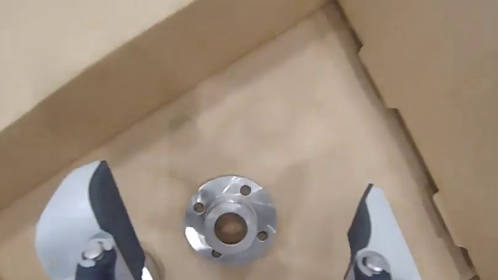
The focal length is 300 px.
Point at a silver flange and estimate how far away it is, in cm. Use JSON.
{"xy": [232, 224], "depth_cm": 18.3}
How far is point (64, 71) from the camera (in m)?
0.11
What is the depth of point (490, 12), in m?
0.12
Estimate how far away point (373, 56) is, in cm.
16.9
